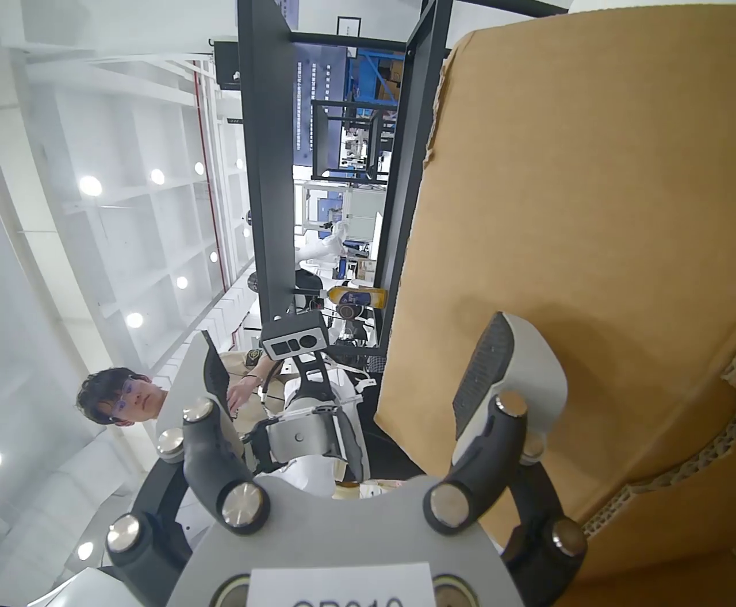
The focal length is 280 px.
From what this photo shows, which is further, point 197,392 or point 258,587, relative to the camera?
point 197,392

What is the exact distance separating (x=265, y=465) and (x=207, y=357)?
0.201 m

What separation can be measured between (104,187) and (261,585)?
5.114m

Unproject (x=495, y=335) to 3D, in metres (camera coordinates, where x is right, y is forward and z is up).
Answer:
(0.043, 0.090, -0.011)

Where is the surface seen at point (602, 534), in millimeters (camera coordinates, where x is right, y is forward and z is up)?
(98, 104, -94)

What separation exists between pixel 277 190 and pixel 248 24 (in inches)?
12.22

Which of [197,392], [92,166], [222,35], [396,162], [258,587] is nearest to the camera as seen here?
[258,587]

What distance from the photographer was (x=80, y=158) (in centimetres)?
311.4

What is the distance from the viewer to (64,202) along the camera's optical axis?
3.026 metres

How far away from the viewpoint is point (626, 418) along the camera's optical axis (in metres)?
0.096

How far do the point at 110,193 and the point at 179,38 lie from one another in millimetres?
2237

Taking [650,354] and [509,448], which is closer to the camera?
[509,448]

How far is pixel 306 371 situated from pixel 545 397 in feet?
0.918

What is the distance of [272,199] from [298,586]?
26.68 inches

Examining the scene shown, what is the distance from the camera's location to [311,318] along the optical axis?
28.4cm

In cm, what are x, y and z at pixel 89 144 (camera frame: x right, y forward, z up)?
(-341.3, 318.2, 199.3)

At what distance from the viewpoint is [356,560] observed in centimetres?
4.9

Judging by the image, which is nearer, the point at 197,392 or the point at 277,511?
the point at 277,511

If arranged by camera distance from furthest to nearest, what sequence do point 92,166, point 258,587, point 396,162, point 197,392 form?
1. point 92,166
2. point 396,162
3. point 197,392
4. point 258,587

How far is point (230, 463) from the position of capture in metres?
0.065

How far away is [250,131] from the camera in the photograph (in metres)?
0.506

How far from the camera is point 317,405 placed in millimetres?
290

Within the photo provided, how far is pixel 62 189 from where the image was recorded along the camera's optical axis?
2.977 m
